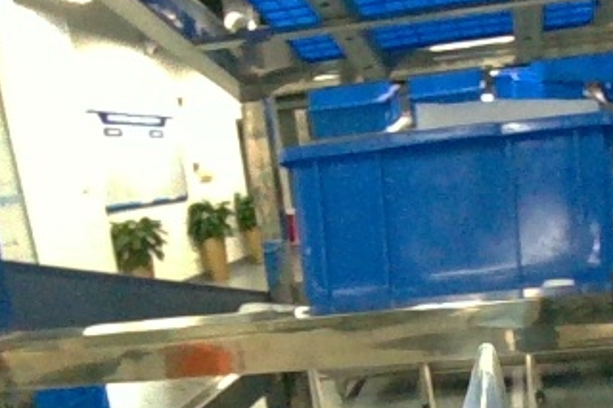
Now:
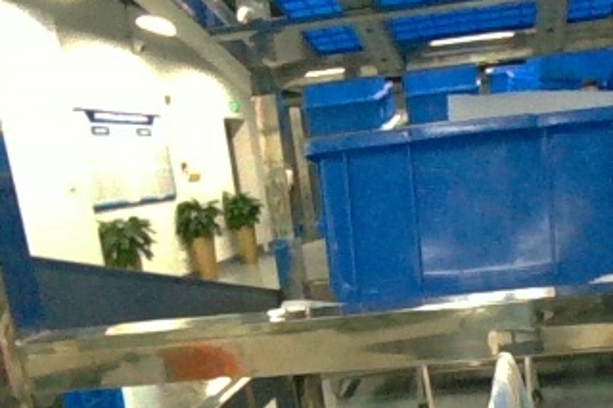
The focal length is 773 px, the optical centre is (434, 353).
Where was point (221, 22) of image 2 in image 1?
[206, 31]
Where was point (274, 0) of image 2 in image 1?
[259, 11]
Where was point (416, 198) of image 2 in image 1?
[386, 203]
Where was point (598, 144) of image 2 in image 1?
[561, 152]
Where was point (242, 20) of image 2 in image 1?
[230, 28]
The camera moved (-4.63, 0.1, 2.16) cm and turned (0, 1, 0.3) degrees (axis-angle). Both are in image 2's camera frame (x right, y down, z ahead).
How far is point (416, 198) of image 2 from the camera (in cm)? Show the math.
Same point in image 1: (386, 203)
Lens distortion: small
With the camera's turn undone = (386, 203) rotated by (0, -1, -0.3) degrees = (372, 203)
Shift in x = 372 - 416 = -44 px
Pixels from centre = 372 - 434 = -62 px
Depth = (focal length * move right - pixels from centre * move ahead) / shift = (773 * (-4.63) - (-62) * 2.16) / (-44) = (-3578.99 - (-133.92)) / (-44) = -3445.07 / (-44) = 78.3 cm
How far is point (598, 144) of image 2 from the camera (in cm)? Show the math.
Same point in image 1: (561, 152)
Lens distortion: small
With the camera's turn undone = (561, 152) rotated by (0, -1, -0.3) degrees = (546, 152)
Shift in x = 546 - 598 = -52 px
Pixels from centre = 546 - 434 = 112 px
Depth = (focal length * move right - pixels from centre * move ahead) / shift = (773 * (-4.63) - 112 * 2.16) / (-52) = (-3578.99 - 241.92) / (-52) = -3820.91 / (-52) = 73.5 cm
